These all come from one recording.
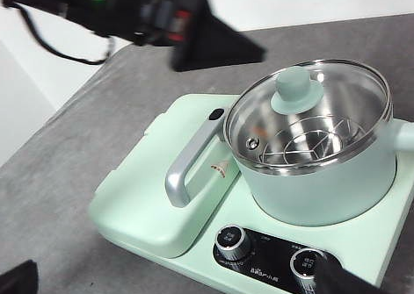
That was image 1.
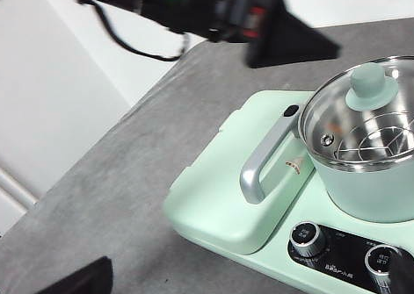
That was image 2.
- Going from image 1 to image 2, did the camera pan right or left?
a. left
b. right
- a. left
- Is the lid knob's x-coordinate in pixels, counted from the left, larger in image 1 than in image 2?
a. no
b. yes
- a. no
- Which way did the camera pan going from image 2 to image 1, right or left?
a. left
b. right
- b. right
